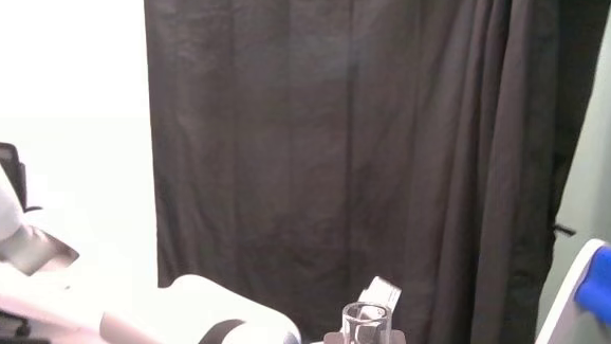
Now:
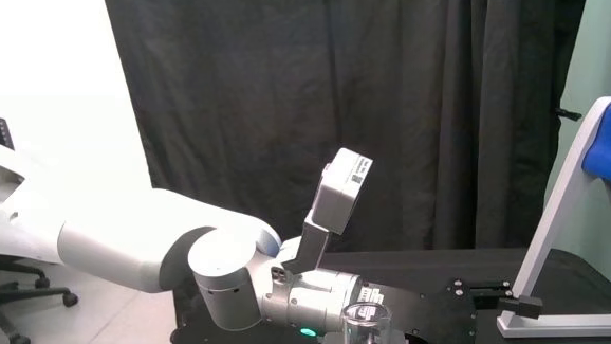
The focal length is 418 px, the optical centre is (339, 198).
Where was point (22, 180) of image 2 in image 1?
[76, 255]
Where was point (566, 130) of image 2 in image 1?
[560, 243]
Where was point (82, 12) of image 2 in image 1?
[122, 78]
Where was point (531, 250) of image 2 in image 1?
out of view
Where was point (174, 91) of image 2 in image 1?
[198, 164]
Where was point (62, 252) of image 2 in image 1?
[104, 332]
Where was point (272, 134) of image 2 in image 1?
[283, 215]
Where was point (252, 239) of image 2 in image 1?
[279, 339]
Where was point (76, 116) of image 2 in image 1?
[94, 170]
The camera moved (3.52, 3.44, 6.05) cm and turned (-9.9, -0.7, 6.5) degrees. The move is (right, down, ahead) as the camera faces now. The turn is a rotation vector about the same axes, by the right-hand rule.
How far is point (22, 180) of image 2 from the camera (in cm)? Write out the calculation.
In image 1: (76, 255)
Lens distortion: small
With the camera's turn undone = (76, 255) rotated by (9.9, 0.7, -6.5) degrees = (91, 211)
Parallax in x = 91 − 22 = 69 px
Pixels from centre = 91 − 339 = -248 px
Depth = (focal length × move right − pixels from centre × move ahead) / parallax = (418 × 3.52 − (-248) × 6.05) / 69 = (1471.36 − (-1500.4)) / 69 = 2971.76 / 69 = 43.1 cm
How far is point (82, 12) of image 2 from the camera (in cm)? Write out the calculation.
In image 1: (122, 78)
Lens distortion: small
With the camera's turn undone = (122, 78) rotated by (9.9, 0.7, -6.5) degrees = (98, 24)
Parallax in x = 98 − 82 = 16 px
Pixels from centre = 98 − 339 = -241 px
Depth = (focal length × move right − pixels from centre × move ahead) / parallax = (418 × 3.52 − (-241) × 6.05) / 16 = (1471.36 − (-1458.05)) / 16 = 2929.41 / 16 = 183.1 cm
